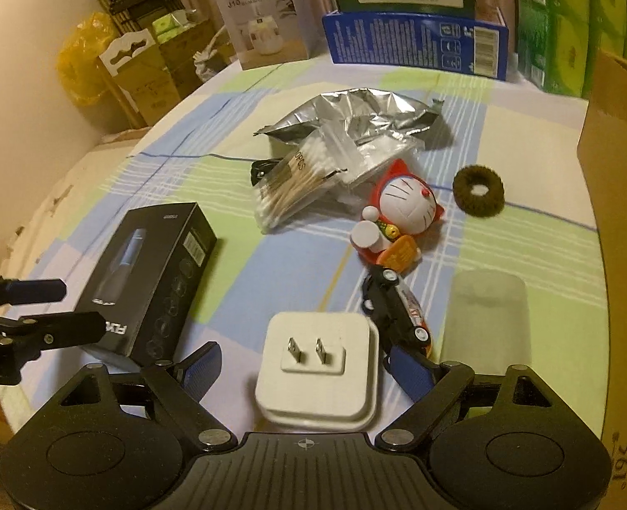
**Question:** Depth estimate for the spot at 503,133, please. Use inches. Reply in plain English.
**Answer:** Approximately 10.6 inches.

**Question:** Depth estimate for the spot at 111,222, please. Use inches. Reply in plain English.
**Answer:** Approximately 12.6 inches.

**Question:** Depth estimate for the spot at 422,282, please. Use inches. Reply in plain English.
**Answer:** Approximately 7.7 inches.

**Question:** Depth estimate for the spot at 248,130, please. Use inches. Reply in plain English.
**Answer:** Approximately 14.2 inches.

